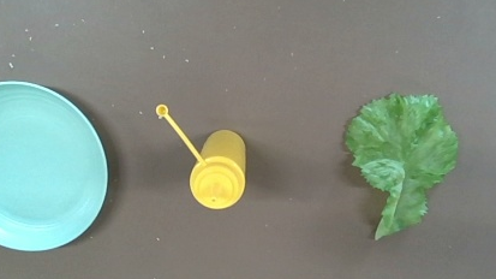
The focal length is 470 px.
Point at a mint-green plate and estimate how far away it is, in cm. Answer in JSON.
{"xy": [22, 158], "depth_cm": 54.3}
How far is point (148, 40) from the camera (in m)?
0.513
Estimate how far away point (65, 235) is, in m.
0.546
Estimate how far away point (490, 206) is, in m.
0.540
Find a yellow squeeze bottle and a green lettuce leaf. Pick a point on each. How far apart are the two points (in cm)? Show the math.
Yellow squeeze bottle: pixel (216, 182), depth ≈ 39.0 cm
Green lettuce leaf: pixel (400, 140), depth ≈ 51.8 cm
Gap in the image plane ≈ 20.3 cm
Depth gap = 51.8 − 39.0 = 12.8 cm
Straight-line distance = √(gap in the image plane² + depth gap²) = √(20.3² + 12.8²) = 24.0 cm
